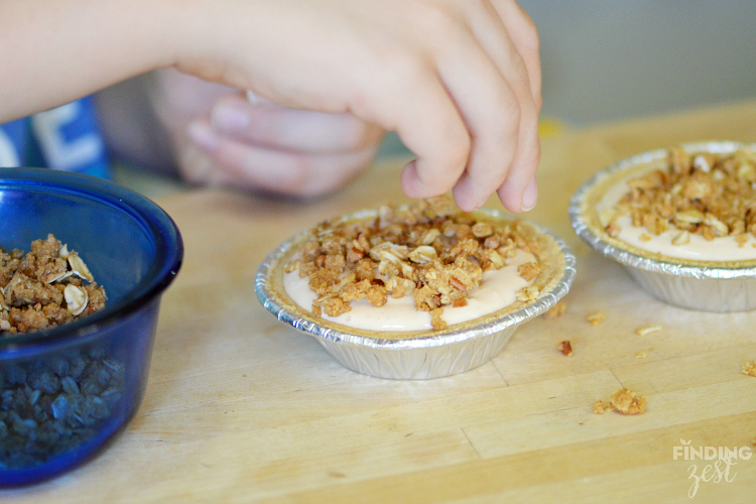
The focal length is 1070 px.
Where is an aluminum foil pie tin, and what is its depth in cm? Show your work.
Location: (412, 349)
Edges: (267, 309), (567, 291)
Size in the image = √((567 - 267)² + (309 - 291)²) = 301 px
True size ≈ 8.7 cm
Depth = focal length · true size / size in the image = 1070 · 8.7 / 301 = 30.9 cm
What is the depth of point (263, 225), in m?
0.416
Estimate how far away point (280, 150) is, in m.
0.432
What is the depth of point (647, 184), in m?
0.371
